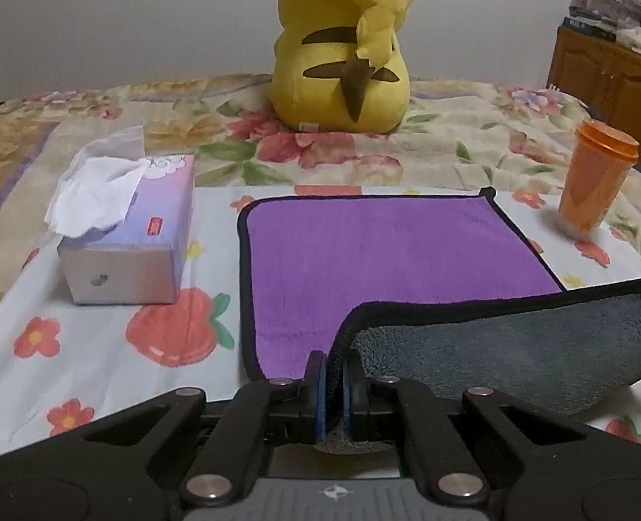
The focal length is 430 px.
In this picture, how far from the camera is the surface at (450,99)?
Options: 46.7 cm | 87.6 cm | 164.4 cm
87.6 cm
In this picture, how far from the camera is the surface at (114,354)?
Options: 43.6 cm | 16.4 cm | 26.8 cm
26.8 cm
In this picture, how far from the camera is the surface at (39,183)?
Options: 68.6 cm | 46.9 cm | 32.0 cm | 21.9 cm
46.9 cm
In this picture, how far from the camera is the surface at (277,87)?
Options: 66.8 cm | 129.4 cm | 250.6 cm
66.8 cm
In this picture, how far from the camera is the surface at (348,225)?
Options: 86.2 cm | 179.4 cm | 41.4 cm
41.4 cm
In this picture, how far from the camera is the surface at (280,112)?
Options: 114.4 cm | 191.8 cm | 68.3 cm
68.3 cm
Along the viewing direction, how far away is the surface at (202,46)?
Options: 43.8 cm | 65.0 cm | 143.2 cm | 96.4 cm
143.2 cm
